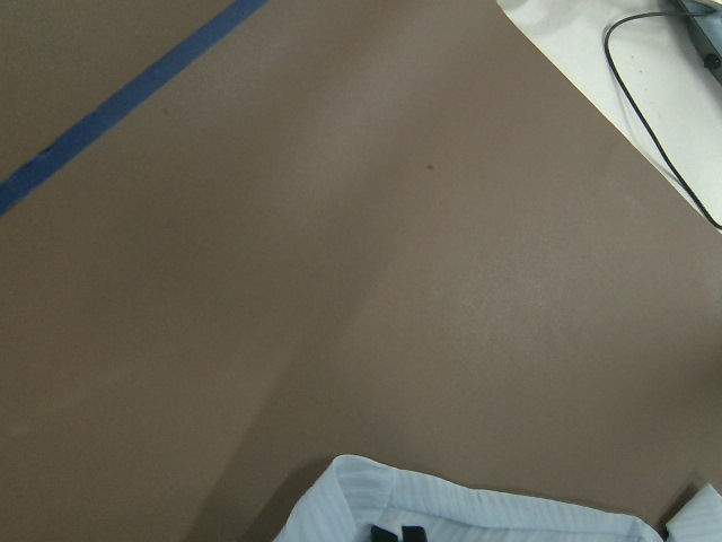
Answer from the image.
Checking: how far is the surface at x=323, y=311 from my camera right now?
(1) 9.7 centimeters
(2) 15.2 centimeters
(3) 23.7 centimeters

(3)

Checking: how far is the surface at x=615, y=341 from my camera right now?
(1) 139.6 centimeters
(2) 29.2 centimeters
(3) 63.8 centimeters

(2)

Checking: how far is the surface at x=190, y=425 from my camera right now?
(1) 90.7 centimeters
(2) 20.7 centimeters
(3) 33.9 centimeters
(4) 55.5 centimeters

(2)

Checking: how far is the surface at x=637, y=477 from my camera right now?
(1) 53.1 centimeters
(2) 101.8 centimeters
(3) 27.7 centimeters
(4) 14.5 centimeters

(3)

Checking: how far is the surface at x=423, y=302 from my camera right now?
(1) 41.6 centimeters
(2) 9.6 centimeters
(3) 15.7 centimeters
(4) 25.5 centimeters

(4)

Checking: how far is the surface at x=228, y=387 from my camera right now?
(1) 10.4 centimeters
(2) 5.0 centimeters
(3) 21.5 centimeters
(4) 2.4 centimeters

(3)

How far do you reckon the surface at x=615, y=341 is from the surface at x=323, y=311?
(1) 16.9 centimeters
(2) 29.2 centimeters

(1)

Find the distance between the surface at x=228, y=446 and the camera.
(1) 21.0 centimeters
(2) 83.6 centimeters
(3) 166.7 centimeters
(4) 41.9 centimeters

(1)

